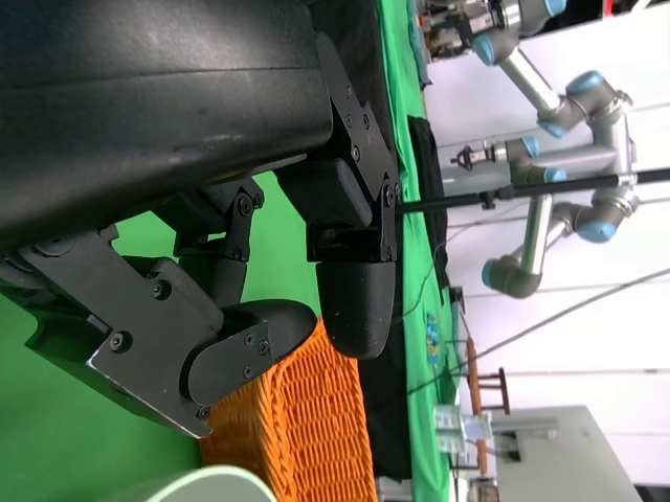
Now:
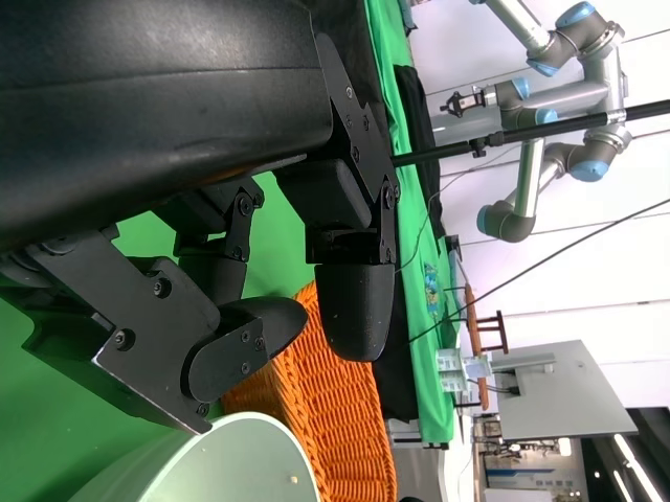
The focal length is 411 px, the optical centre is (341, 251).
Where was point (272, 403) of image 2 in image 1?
[254, 455]
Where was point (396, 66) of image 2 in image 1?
[410, 117]
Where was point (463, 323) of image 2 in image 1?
[463, 379]
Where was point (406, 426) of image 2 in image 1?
[398, 486]
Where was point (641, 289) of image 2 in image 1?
[649, 356]
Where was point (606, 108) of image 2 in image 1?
[615, 171]
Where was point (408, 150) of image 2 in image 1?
[417, 197]
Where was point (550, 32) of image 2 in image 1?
[560, 97]
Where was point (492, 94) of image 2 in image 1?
[502, 150]
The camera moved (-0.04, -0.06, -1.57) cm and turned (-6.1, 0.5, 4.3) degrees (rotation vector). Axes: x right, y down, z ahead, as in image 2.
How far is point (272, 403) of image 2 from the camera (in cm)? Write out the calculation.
Same point in image 1: (254, 455)
Lens distortion: small
Corrected for the turn = (254, 455) rotated by (6.1, -0.5, -4.3) degrees = (268, 409)
Parallax in y = 409 - 403 = 6 px, too small to triangulate
Depth ≈ 29.4 cm
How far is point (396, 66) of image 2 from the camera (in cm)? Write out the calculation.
Same point in image 1: (410, 117)
Lens distortion: small
Corrected for the turn = (410, 117) rotated by (6.1, -0.5, -4.3) degrees = (397, 62)
Parallax in y = 62 - 66 = -4 px, too small to triangulate
Depth ≈ 102.9 cm
